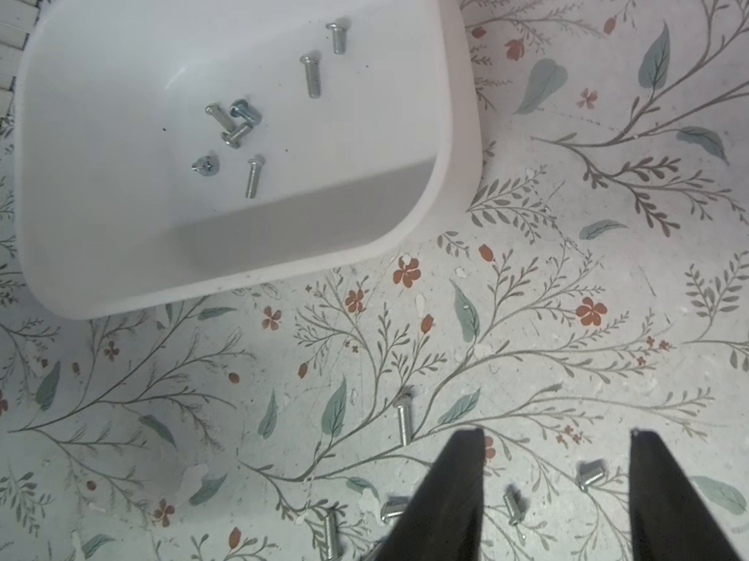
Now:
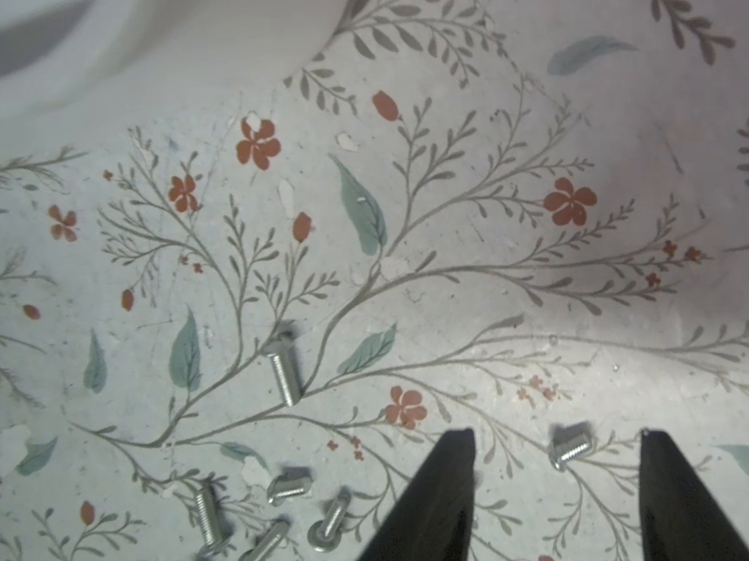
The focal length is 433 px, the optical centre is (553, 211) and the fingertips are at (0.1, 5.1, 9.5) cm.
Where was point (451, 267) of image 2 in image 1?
[518, 350]
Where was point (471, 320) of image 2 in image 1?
[528, 386]
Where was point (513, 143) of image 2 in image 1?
[559, 276]
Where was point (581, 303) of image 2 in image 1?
[597, 375]
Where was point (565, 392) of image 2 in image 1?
[587, 437]
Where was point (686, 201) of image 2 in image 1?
[659, 312]
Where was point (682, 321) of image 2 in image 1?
[660, 388]
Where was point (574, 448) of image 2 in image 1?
[592, 476]
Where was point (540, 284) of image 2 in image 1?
[573, 362]
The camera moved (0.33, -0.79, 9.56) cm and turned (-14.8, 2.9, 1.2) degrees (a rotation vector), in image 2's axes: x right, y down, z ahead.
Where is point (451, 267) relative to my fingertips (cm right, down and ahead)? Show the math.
In image 1: (518, 350)
Lens distortion: small
Corrected for the turn = (518, 350) rotated by (14.8, -2.9, -1.2) degrees = (500, 235)
Disparity in x = 500 - 451 = 49 px
Pixels from centre = 500 - 553 = -53 px
Depth = (focal length × move right - pixels from centre × move ahead) / disparity = (433 × 0.33 - (-53) × 9.56) / 49 = (142.89 - (-506.68)) / 49 = 649.57 / 49 = 13.3 cm
Right of the camera = (x - centre x) × depth / focal length = (451 - 553) × 13.3 / 433 = -3.1 cm
Down from the camera = (y - centre y) × depth / focal length = (267 - 211) × 13.3 / 433 = 1.7 cm
From the fingertips = (right, down, depth) - fingertips = (-3.1, 1.7, 13.3) - (0.1, 5.1, 9.5) = (-3.2, -3.4, 3.8) cm
Is that point where the fingertips would close? no
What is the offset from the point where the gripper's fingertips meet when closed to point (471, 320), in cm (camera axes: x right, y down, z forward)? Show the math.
In image 1: (528, 386)
Lens distortion: small, but non-square pixels can throw off triangulation
Estimated depth ≈ 13.9 cm
Right of the camera ≈ -2.7 cm
Down from the camera ≈ 3.3 cm
From the fingertips = (right, down, depth) - fingertips = (-2.7, 3.3, 13.9) - (0.1, 5.1, 9.5) = (-2.8, -1.8, 4.4) cm
Is that point where the fingertips would close? no
